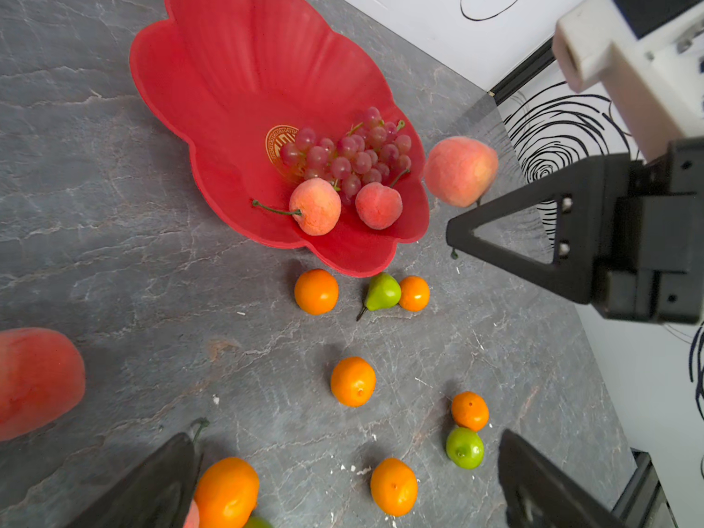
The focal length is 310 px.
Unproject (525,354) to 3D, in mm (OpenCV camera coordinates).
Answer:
(232, 113, 423)

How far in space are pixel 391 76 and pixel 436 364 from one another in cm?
37.9

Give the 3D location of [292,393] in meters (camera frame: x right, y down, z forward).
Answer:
(-0.042, 0.085, 0.218)

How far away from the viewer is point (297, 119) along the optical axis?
1.017ft

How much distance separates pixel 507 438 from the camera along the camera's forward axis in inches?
3.58

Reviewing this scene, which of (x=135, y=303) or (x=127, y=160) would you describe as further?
(x=127, y=160)

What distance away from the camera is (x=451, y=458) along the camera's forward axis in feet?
0.900

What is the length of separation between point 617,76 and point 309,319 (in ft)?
0.732

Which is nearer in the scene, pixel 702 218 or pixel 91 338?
pixel 702 218

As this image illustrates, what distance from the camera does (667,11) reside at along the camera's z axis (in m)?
0.136

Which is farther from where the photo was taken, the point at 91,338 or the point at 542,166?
the point at 542,166

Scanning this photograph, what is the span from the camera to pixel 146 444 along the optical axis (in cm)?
16.3

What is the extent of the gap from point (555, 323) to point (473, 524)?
344 mm

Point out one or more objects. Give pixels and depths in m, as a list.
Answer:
- red fruit bowl (173,79): 0.204 m

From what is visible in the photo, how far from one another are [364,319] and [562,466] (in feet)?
1.076

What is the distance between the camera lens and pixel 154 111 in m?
0.174

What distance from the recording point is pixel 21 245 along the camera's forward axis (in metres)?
0.160

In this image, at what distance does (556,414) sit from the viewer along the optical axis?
418 mm
